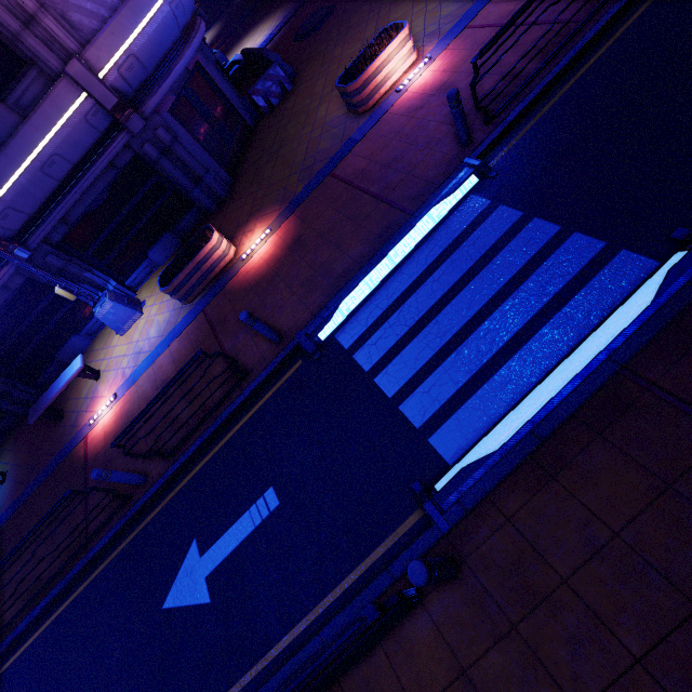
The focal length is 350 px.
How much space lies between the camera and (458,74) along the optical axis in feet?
26.7

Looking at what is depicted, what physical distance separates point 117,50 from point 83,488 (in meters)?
10.8

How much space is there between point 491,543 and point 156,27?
13.1m

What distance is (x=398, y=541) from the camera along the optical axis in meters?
4.64

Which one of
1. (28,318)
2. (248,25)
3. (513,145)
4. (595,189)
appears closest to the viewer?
(595,189)

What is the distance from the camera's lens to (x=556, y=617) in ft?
11.2

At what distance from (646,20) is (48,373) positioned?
61.3 feet

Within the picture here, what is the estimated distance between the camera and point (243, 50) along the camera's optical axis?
631 inches

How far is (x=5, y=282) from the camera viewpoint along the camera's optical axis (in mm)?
10453

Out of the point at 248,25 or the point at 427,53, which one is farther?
the point at 248,25

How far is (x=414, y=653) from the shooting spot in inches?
153

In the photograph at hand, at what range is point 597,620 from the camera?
3.28m

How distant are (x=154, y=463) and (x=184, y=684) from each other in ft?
13.0

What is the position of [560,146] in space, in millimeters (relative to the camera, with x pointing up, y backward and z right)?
(3475, -6027, 3739)

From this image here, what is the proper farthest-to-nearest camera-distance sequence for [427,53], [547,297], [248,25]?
[248,25] > [427,53] > [547,297]

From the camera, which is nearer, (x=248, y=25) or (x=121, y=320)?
(x=121, y=320)

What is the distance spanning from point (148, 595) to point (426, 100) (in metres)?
12.1

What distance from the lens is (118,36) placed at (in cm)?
828

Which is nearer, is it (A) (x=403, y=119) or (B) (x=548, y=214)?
(B) (x=548, y=214)

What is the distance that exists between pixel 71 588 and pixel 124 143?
1111 centimetres

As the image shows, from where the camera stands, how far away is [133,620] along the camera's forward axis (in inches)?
251

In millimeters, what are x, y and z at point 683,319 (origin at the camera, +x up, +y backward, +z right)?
(300, -3924, 3832)

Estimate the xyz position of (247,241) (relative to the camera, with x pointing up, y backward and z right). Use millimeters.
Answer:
(2985, -9898, -2830)
